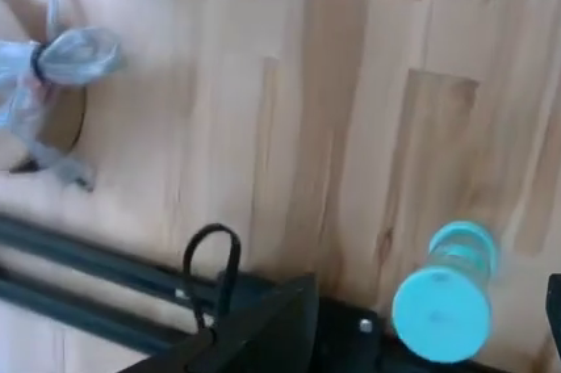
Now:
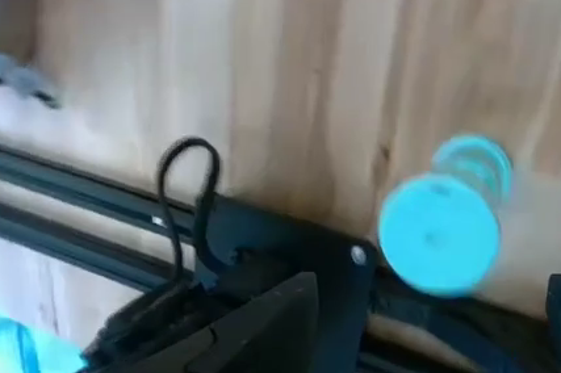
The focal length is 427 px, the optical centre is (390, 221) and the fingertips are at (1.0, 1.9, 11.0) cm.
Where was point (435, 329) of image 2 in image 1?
out of view
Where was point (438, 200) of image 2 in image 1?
[438, 286]
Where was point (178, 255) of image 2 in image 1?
[200, 326]
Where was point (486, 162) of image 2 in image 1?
[476, 245]
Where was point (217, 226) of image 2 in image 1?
[237, 298]
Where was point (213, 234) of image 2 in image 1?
[233, 306]
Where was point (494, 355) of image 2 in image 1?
out of view
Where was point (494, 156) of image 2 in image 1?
[482, 239]
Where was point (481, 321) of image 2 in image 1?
out of view
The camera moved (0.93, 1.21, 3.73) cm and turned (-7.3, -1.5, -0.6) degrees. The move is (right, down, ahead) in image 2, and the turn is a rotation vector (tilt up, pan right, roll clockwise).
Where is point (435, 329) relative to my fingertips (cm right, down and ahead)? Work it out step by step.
Same point in image 1: out of view, so can't triangulate
Depth by eye ≈ 24.2 cm
Right of the camera = (x - centre x) × depth / focal length = (435 - 390) × 24.2 / 427 = 2.6 cm
Down from the camera = (y - centre y) × depth / focal length = (329 - 221) × 24.2 / 427 = 6.1 cm
Offset = (right, down, depth) - fingertips = (2.6, 6.1, 24.2) - (1.0, 1.9, 11.0) = (1.6, 4.2, 13.2) cm
Between the fingers? no
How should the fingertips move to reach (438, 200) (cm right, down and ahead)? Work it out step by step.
Same point in image 1: (438, 286)
Lens distortion: small
With the camera's turn undone = (438, 286) rotated by (7.3, 1.5, 0.6) degrees = (448, 232)
Disparity in y = 232 - 200 = 32 px
Pixels from centre = 232 - 221 = 11 px
Depth = (focal length × move down - pixels from centre × move ahead) / disparity = (427 × 1.21 - 11 × 3.73) / 32 = (516.67 - 41.03) / 32 = 475.64 / 32 = 14.9 cm
Right of the camera = (x - centre x) × depth / focal length = (438 - 390) × 14.9 / 427 = 1.7 cm
Down from the camera = (y - centre y) × depth / focal length = (200 - 221) × 14.9 / 427 = -0.7 cm
Offset = (right, down, depth) - fingertips = (1.7, -0.7, 14.9) - (1.0, 1.9, 11.0) = (0.7, -2.6, 3.9) cm
Between the fingers? no
